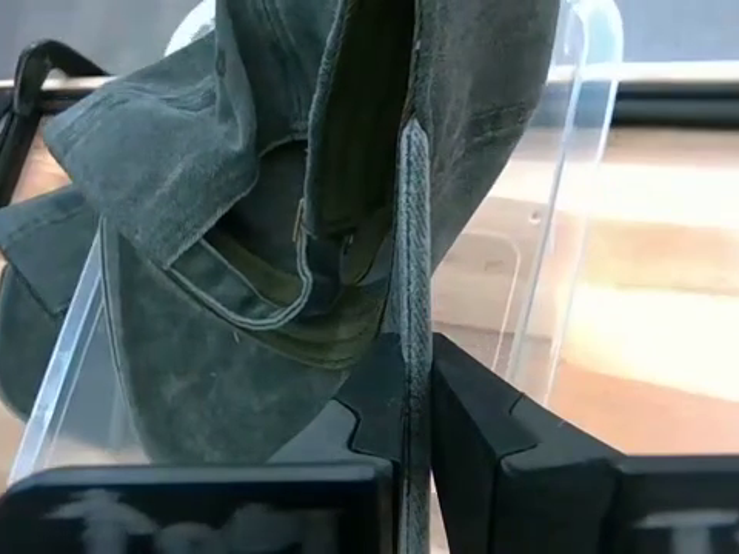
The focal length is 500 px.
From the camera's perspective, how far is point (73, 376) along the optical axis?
0.685ft

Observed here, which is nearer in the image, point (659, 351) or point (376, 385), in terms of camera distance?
point (376, 385)

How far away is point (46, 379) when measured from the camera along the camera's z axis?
20.8 cm

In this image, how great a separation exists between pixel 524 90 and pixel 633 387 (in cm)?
18.7

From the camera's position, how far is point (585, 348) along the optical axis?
0.27m

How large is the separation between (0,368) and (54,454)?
0.757 ft

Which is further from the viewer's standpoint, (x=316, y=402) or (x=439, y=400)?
(x=316, y=402)

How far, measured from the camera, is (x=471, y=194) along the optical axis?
14.0 centimetres

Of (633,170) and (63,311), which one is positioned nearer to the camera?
(633,170)

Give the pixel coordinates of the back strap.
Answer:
(300,285)

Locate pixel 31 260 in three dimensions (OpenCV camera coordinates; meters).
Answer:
(-0.259, -0.012, 0.384)

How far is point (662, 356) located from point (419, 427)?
21.6cm

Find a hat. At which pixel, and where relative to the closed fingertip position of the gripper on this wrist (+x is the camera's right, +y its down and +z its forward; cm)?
[410,330], offset (-0.4, -0.9, -1.7)

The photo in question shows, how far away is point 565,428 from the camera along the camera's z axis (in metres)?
0.07

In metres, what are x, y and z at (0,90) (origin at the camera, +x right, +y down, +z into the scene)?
(-0.374, -0.190, 0.507)

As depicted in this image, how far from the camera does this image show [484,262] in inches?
11.75

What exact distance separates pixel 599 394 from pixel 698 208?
0.367ft

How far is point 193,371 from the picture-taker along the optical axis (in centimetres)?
19.1

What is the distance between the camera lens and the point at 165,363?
0.19m
